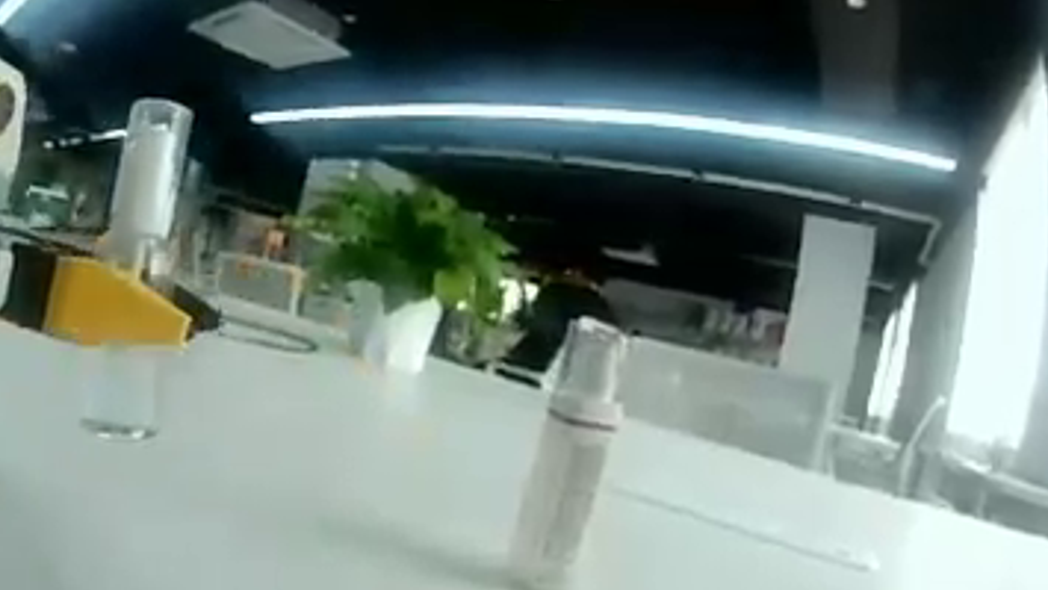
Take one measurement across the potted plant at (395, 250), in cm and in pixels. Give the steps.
Actual size ~ 25.8 cm
Opposite edges: (344, 186), (442, 308)
Apparent size = sqrt((442 - 344)**2 + (308 - 186)**2) = 156 px
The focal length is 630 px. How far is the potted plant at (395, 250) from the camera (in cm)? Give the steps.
Depth = focal length * actual size / apparent size = 630 * 25.8 / 156 = 104.2 cm
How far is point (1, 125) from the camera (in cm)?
20.9
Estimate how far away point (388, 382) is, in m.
0.878
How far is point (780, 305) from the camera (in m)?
5.287
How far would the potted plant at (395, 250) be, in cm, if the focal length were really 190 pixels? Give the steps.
Depth = focal length * actual size / apparent size = 190 * 25.8 / 156 = 31.4 cm
